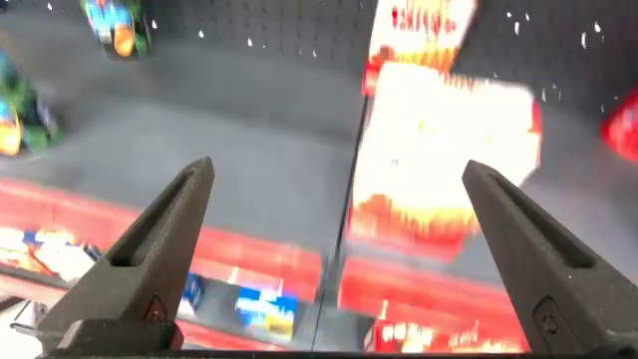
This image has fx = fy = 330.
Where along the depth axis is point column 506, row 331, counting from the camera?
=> 10 inches
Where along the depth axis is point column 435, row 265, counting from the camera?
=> 10 inches
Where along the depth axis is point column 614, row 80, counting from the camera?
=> 16 inches
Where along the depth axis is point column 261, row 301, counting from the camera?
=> 19 inches
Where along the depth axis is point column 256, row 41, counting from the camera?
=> 18 inches
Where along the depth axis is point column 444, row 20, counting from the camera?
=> 15 inches
